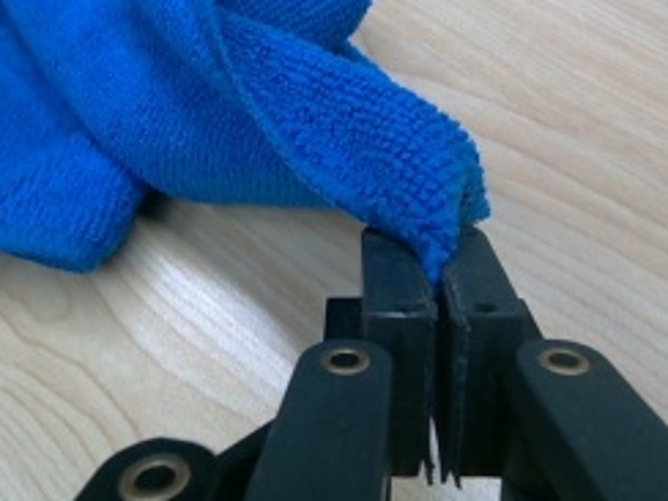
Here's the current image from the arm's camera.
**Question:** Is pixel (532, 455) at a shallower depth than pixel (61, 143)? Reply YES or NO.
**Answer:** YES

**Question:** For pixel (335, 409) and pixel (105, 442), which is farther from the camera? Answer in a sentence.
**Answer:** My answer is pixel (105, 442).

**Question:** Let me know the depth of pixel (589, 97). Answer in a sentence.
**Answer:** It's 17.9 cm away.

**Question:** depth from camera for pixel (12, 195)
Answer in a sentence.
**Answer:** I'd say 14.8 cm.

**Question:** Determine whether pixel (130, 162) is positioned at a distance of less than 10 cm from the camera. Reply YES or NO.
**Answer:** NO

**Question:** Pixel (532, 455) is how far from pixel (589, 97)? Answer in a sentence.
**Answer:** They're about 14.4 cm apart.

